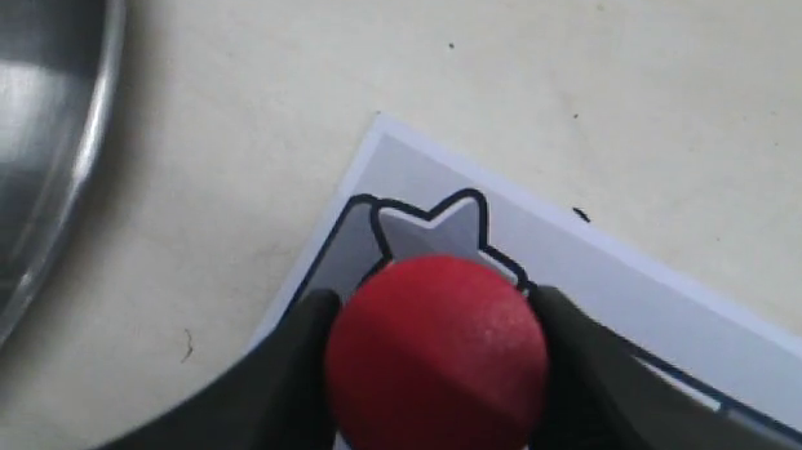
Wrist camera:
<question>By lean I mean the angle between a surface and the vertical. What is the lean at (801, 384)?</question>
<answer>approximately 90 degrees</answer>
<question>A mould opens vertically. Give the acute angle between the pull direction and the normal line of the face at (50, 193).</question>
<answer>approximately 29 degrees</answer>
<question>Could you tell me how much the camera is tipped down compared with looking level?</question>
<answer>approximately 86 degrees</answer>
